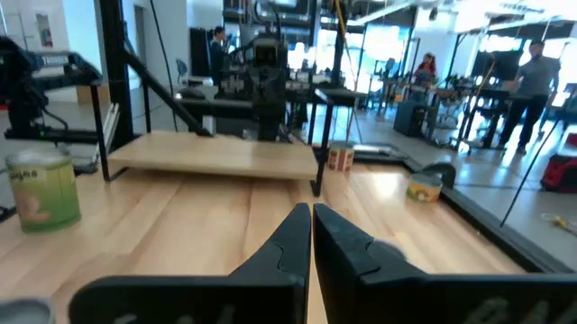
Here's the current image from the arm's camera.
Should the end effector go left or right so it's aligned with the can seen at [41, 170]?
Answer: left
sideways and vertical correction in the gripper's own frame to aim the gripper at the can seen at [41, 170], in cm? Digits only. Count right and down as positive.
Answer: -31.4, 7.8
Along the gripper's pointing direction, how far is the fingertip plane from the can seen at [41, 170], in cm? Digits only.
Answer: 23.9
